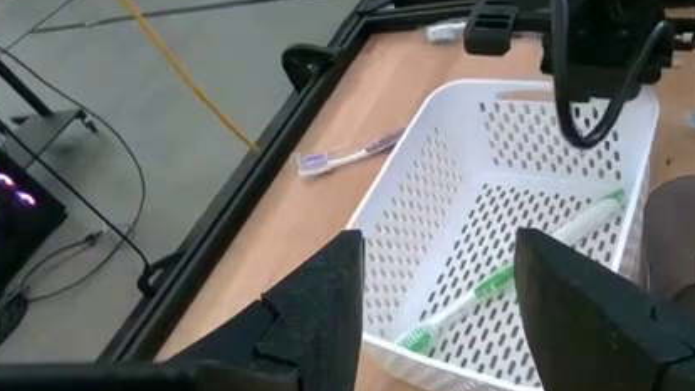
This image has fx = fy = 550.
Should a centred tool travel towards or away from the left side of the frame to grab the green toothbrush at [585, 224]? Away from.
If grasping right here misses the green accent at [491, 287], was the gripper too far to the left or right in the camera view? Left.
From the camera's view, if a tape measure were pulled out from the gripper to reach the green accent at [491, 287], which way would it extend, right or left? Right.
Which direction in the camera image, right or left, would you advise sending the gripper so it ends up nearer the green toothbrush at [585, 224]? Right.
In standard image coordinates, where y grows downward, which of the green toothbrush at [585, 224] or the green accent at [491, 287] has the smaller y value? The green toothbrush.
